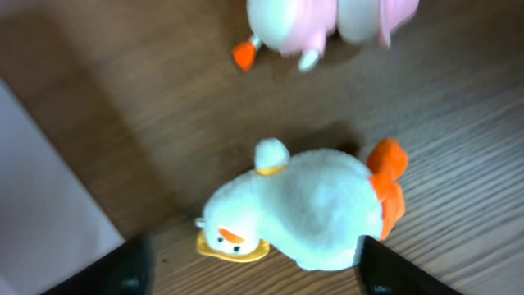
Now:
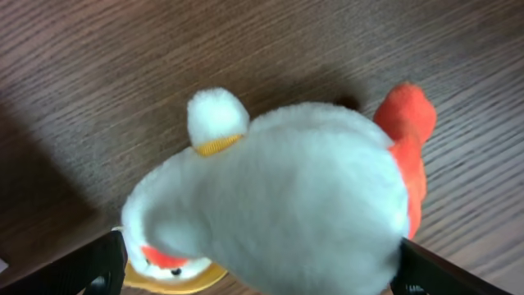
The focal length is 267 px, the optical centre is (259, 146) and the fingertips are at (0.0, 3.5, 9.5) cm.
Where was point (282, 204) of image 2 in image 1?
[309, 206]
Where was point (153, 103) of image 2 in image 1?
[226, 143]
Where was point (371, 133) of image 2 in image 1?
[360, 169]
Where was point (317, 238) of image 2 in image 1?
[325, 223]
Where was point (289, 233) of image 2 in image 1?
[312, 222]
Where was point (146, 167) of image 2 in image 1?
[218, 182]
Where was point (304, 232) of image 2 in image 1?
[318, 219]
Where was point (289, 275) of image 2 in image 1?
[310, 242]
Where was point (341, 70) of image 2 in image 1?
[348, 124]
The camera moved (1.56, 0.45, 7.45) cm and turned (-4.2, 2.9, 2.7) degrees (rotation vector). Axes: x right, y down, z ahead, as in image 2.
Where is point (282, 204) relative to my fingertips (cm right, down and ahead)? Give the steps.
Match in image 1: (309, 206)
Lens distortion: small
With the camera's turn undone = (309, 206) rotated by (4.2, -2.9, -2.7) degrees = (297, 183)
Parallax in y = 183 - 204 = -21 px
Pixels from centre = 183 - 146 = 37 px
Depth = (focal length * move down - pixels from centre * move ahead) / parallax = (267 * 0.45 - 37 * 7.45) / (-21) = (120.15 - 275.65) / (-21) = -155.5 / (-21) = 7.4 cm
Right of the camera = (x - centre x) * depth / focal length = (282 - 259) * 7.4 / 267 = 0.6 cm
Down from the camera = (y - centre y) * depth / focal length = (204 - 146) * 7.4 / 267 = 1.6 cm
From the fingertips = (right, down, depth) - fingertips = (0.6, 1.6, 7.4) - (0.0, 3.5, 9.5) = (0.6, -1.9, -2.1) cm
Is that point where the fingertips would close? no
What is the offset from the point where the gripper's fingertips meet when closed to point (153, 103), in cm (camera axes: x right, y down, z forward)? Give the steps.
Match in image 1: (226, 143)
Lens distortion: small
With the camera's turn undone = (226, 143) rotated by (4.2, -2.9, -2.7) degrees = (211, 125)
Parallax in x = 211 - 153 = 58 px
Pixels from centre = 211 - 259 = -48 px
Depth = (focal length * move right - pixels from centre * move ahead) / parallax = (267 * 1.56 - (-48) * 7.45) / 58 = (416.52 - (-357.6)) / 58 = 774.12 / 58 = 13.3 cm
Right of the camera = (x - centre x) * depth / focal length = (153 - 259) * 13.3 / 267 = -5.3 cm
Down from the camera = (y - centre y) * depth / focal length = (103 - 146) * 13.3 / 267 = -2.1 cm
From the fingertips = (right, down, depth) - fingertips = (-5.3, -2.1, 13.3) - (0.0, 3.5, 9.5) = (-5.3, -5.6, 3.8) cm
Is that point where the fingertips would close? no
